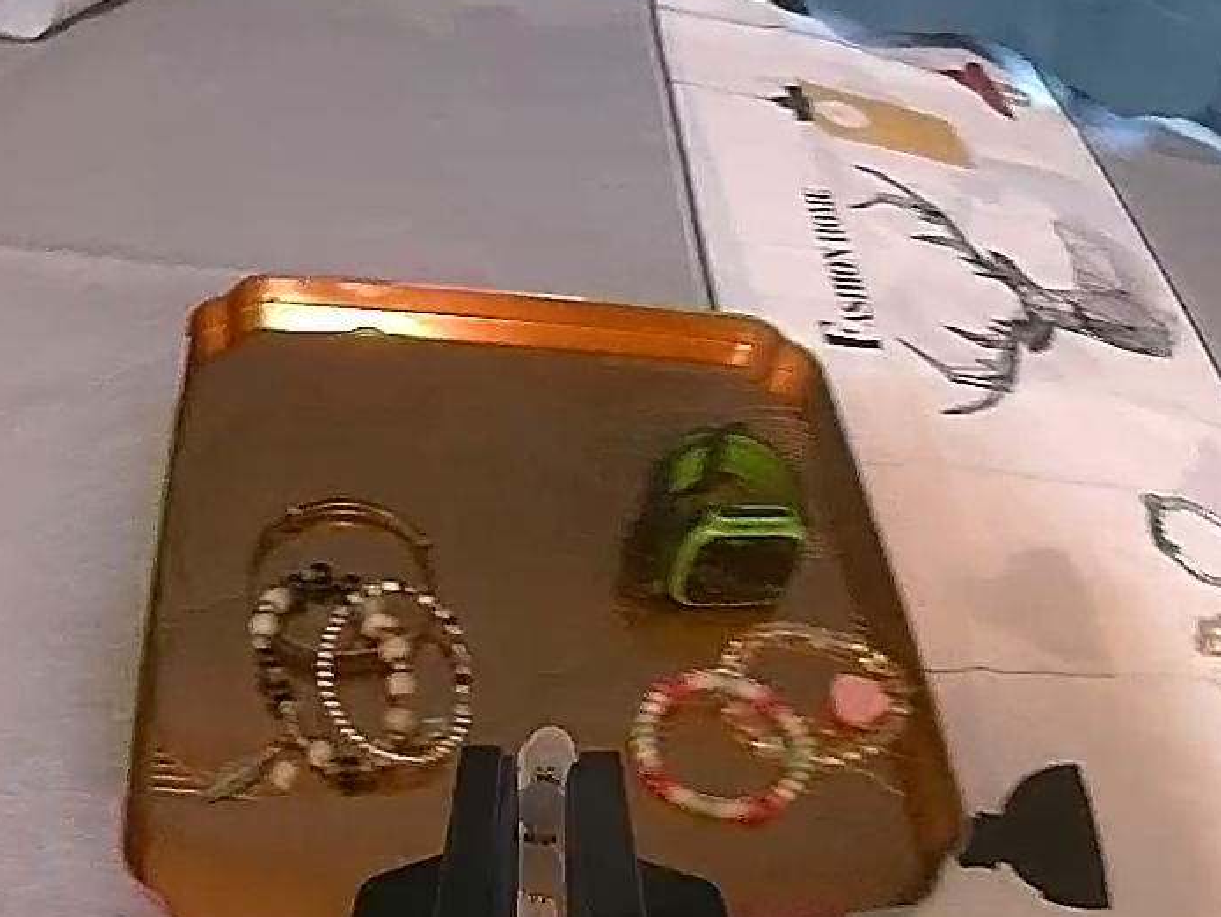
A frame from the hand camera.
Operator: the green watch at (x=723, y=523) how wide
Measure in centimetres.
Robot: 5.7 cm
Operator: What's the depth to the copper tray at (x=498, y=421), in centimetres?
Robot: 40.7 cm
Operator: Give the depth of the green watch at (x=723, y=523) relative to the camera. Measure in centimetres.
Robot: 34.5 cm
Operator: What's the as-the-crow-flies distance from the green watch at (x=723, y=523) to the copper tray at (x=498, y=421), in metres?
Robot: 0.104 m
